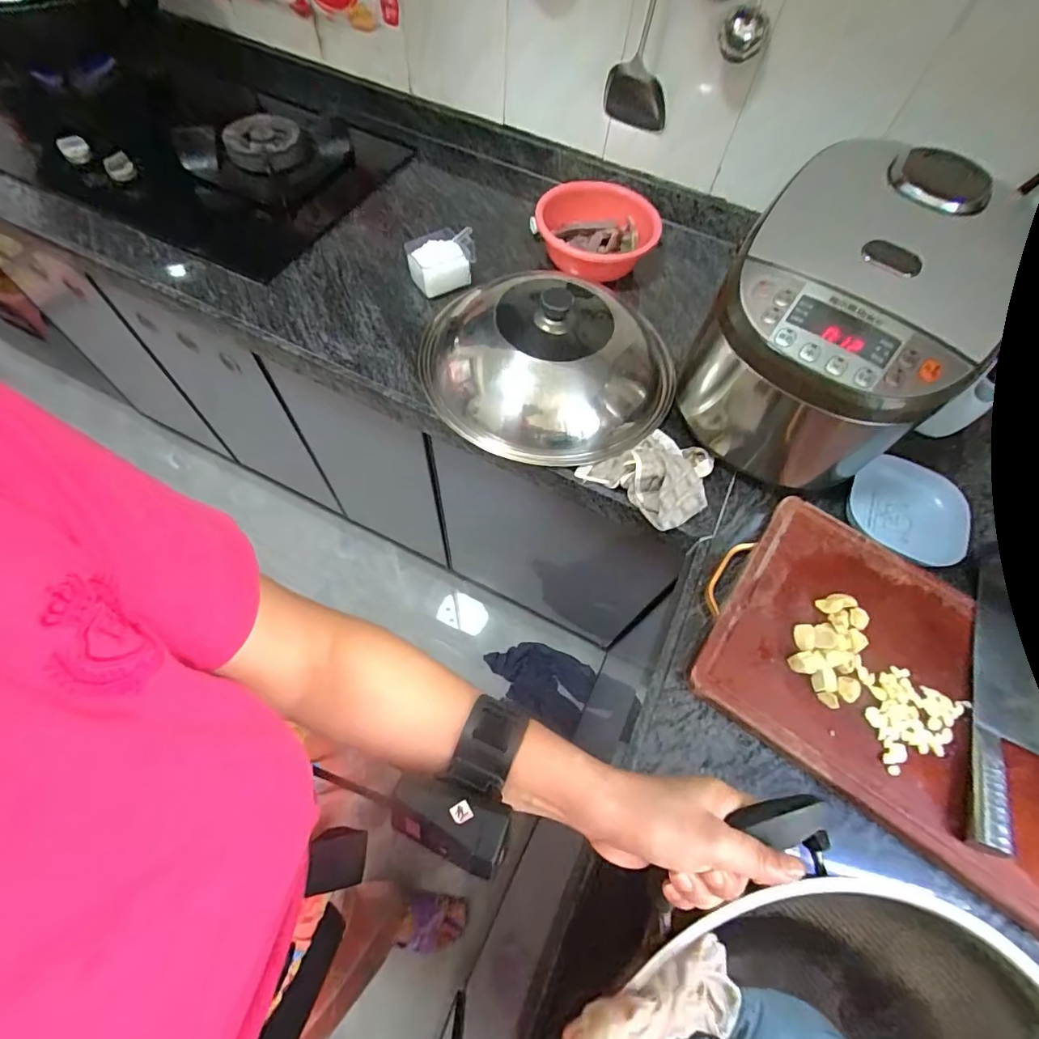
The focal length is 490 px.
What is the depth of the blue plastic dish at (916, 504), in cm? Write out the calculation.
Edges: (852, 481), (970, 540)
Real size ≈ 16.9 cm
Size in the image = sqrt((970 - 852)^2 + (540 - 481)^2) = 132 px
Distance = focal length * real size / size in the image = 490 * 16.9 / 132 = 62.7 cm
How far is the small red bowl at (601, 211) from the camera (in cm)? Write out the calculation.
Edges: (535, 228), (662, 228)
Real size ≈ 20.7 cm
Size in the image = 662 - 535 = 127 px
Distance = focal length * real size / size in the image = 490 * 20.7 / 127 = 79.9 cm
